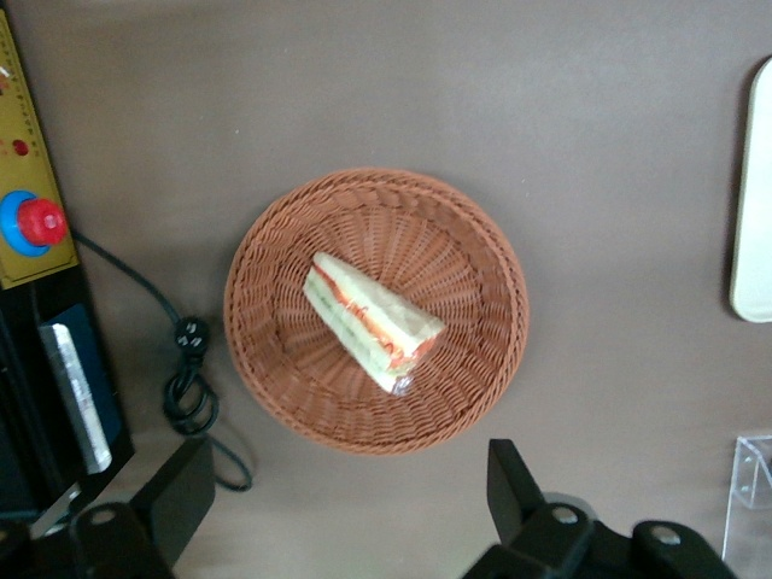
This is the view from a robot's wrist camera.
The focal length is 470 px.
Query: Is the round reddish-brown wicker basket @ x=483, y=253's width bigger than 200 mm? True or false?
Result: true
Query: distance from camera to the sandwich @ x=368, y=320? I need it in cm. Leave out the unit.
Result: 42.2
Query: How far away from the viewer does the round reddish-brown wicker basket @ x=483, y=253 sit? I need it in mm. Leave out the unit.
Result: 458
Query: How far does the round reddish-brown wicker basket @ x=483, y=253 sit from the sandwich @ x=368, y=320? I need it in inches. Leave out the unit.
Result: 5.2
